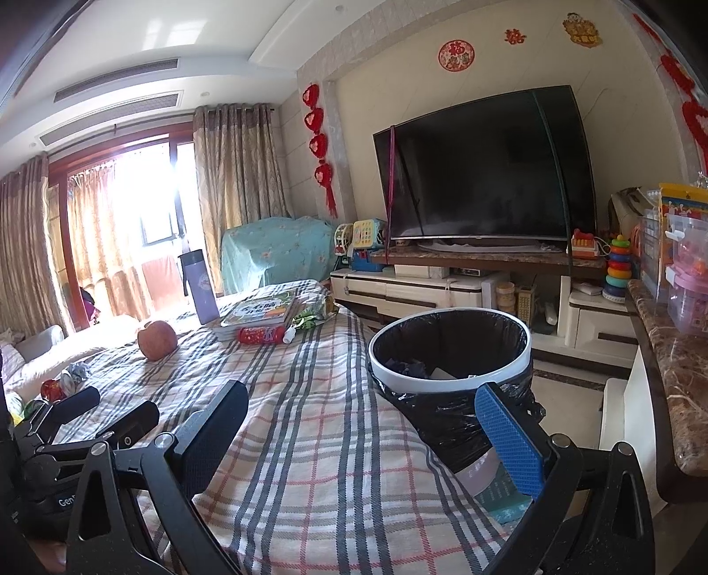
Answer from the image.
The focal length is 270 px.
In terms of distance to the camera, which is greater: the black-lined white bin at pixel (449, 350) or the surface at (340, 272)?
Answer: the surface at (340, 272)
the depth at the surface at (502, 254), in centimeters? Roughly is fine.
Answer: 106 centimeters
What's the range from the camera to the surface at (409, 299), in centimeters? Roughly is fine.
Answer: 146 centimeters
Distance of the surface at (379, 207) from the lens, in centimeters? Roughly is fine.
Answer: 193 centimeters
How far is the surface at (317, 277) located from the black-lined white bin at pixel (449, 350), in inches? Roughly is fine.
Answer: 66 inches
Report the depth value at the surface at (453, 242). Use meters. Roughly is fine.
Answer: 1.39 meters
